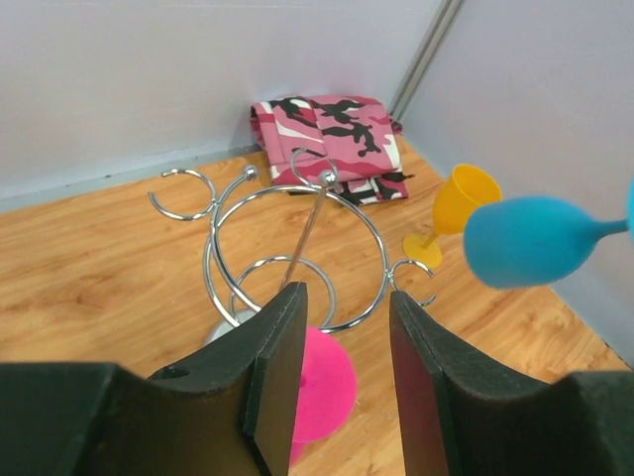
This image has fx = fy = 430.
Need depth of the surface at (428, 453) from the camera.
0.072 metres
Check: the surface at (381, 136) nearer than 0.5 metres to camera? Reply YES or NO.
NO
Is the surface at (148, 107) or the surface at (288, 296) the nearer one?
the surface at (288, 296)
